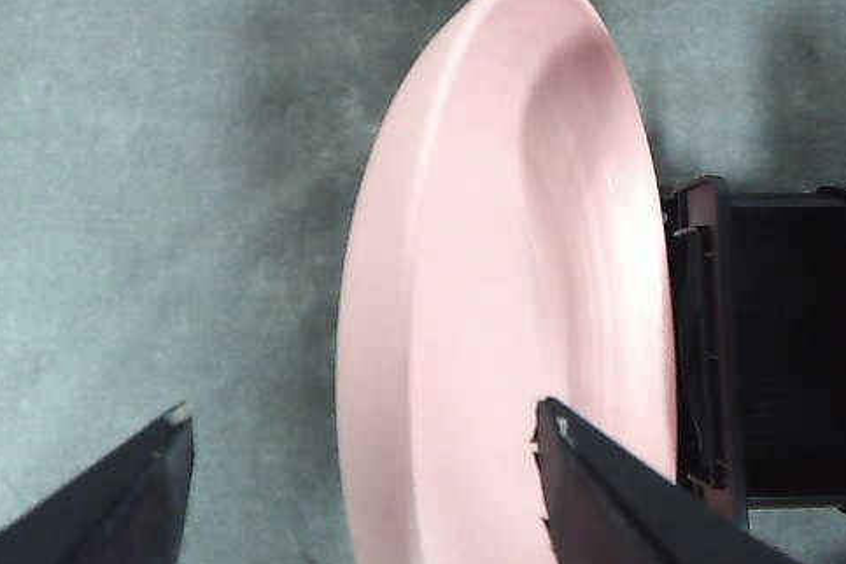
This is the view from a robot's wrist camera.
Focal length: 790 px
- remaining fingertip advance to the pink plate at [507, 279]: 4.7 in.
- the pink plate offset left or right of the fingertips: Right 1.7 in.
